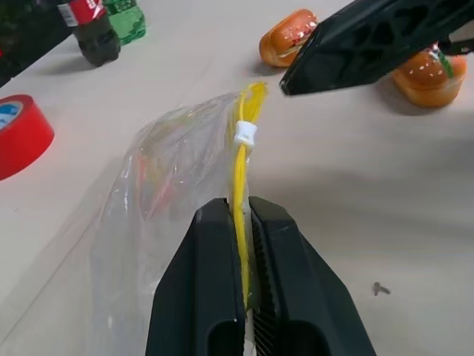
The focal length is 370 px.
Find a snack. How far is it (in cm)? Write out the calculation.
Position in the image: (280, 45)
Endpoints: (267, 63), (304, 9)
Apparent size = sqrt((304 - 267)^2 + (63 - 9)^2) = 65 px
Actual size: about 6.7 cm
Distance = focal length * actual size / apparent size = 370 * 6.7 / 65 = 38.1 cm
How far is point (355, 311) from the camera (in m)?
0.062
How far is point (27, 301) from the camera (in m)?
0.243
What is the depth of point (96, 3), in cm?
48.8
